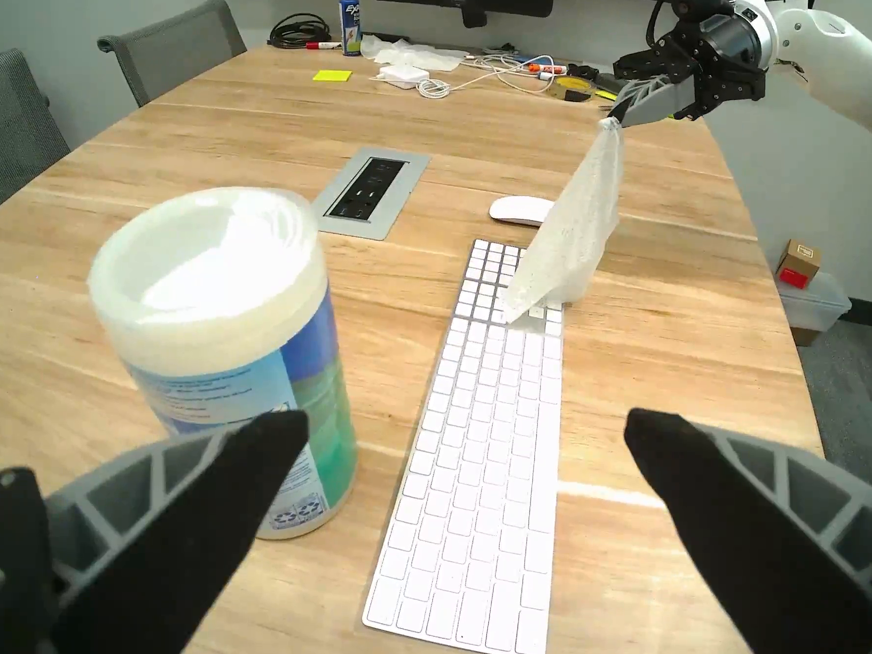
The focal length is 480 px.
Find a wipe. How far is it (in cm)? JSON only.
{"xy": [560, 261], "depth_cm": 44.2}
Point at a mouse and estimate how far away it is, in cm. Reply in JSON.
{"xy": [525, 211], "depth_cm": 63.2}
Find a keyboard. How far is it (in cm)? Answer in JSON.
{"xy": [463, 569], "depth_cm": 30.2}
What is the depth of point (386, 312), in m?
0.487
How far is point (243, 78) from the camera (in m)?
1.019
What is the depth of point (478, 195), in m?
0.683
